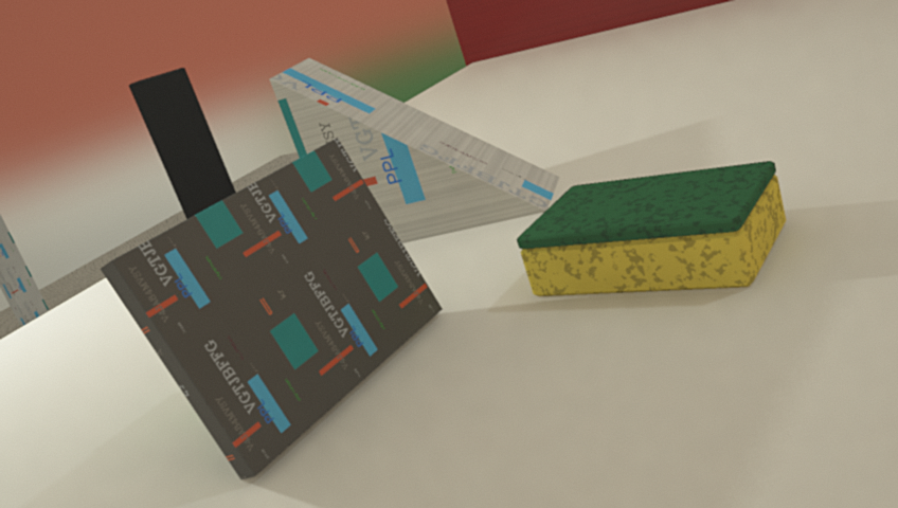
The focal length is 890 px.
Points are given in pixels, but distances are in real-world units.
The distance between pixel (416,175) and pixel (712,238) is 0.24 meters.
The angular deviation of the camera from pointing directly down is 71°.
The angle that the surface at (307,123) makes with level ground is 90°.
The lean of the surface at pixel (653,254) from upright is 0°.
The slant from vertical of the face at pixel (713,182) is 90°.
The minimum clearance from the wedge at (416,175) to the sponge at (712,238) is 0.07 meters.
